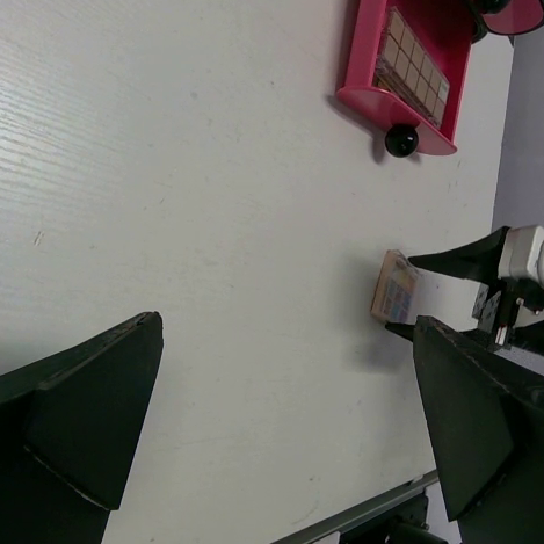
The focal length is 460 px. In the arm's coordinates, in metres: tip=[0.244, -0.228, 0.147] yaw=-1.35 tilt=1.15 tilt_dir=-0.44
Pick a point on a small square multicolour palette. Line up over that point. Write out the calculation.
Small square multicolour palette: pixel (407, 71)
Where the gripper would land: (81, 293)
Error right in the picture ≈ 0.265 m
Error up in the picture ≈ 0.170 m
Picture right, in the arm's axes = (cos(yaw), sin(yaw)) = (cos(-1.35), sin(-1.35)) = (0.219, -0.976)
Picture up, in the arm's axes = (-sin(yaw), cos(yaw)) = (0.976, 0.219)
Move = error right × picture right + error up × picture up = 0.265 × (0.219, -0.976) + 0.170 × (0.976, 0.219) = (0.224, -0.221) m
Goal = tip + move = (0.244, -0.228) + (0.224, -0.221) = (0.468, -0.449) m
Length of the move = √(0.224² + (-0.221)²) = 0.315 m
Lined up to begin with (within 0.02 m)? 0.315 ≥ 0.02, so no
